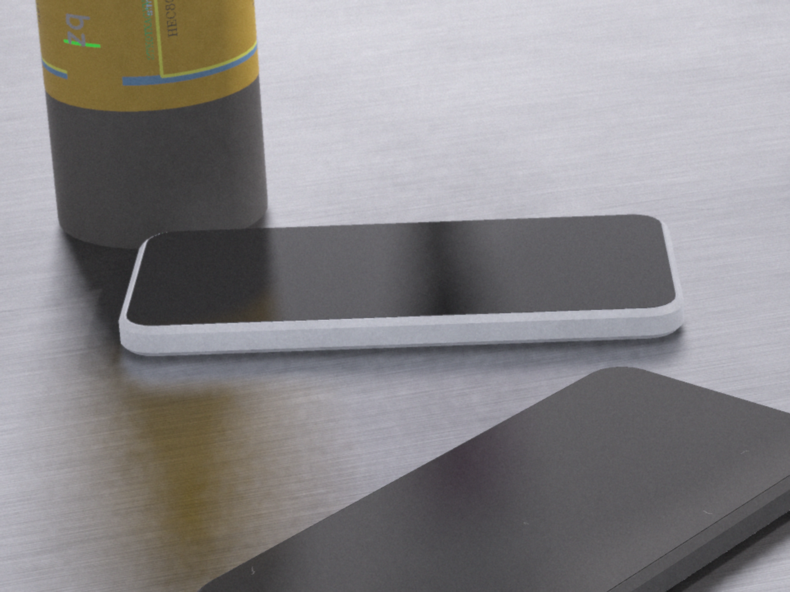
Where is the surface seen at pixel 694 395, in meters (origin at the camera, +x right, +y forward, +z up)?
(0.069, 0.617, -0.023)

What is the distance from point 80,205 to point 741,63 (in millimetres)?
239

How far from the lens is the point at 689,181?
2.529 feet

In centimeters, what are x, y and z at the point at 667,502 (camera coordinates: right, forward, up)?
(5.8, 56.9, -4.4)

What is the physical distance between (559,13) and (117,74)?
24.8 cm

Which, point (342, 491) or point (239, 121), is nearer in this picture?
point (342, 491)

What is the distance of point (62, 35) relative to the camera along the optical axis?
2.384 feet

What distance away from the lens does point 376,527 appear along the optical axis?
565mm

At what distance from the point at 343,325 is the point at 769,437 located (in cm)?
12.2

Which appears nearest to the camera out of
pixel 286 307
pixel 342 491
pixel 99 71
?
pixel 342 491

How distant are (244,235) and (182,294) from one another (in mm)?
42

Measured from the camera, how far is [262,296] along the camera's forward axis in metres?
0.685

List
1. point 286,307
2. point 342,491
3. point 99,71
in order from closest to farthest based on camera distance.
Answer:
point 342,491
point 286,307
point 99,71

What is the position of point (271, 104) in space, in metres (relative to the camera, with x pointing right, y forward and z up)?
(-0.039, 0.853, 0.061)

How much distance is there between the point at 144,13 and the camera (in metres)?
0.716

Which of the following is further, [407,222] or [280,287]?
[407,222]

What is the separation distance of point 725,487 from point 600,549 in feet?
0.125

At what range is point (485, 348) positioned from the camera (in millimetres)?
668

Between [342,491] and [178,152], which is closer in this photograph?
[342,491]

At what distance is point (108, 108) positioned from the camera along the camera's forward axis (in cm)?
72.7

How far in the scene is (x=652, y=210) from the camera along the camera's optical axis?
2.464 ft

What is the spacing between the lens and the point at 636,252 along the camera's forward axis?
701mm

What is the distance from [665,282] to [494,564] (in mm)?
153
